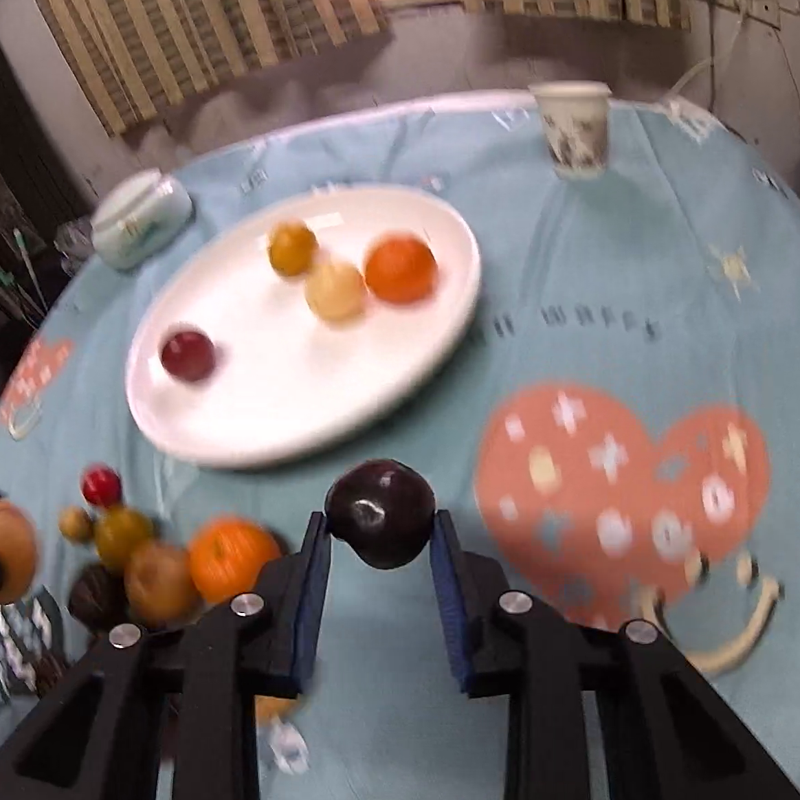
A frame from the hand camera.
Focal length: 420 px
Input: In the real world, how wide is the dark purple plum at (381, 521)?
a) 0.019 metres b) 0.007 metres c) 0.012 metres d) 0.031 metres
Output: d) 0.031 metres
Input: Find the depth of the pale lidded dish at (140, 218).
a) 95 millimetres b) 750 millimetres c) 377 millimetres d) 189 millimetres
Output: c) 377 millimetres
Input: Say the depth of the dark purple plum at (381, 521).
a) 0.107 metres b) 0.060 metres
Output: a) 0.107 metres
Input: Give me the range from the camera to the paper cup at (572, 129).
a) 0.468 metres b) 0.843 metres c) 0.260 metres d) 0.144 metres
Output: c) 0.260 metres
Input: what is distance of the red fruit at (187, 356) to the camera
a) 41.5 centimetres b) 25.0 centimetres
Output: b) 25.0 centimetres
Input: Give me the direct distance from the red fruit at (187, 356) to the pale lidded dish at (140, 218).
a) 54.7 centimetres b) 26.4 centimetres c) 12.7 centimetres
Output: b) 26.4 centimetres
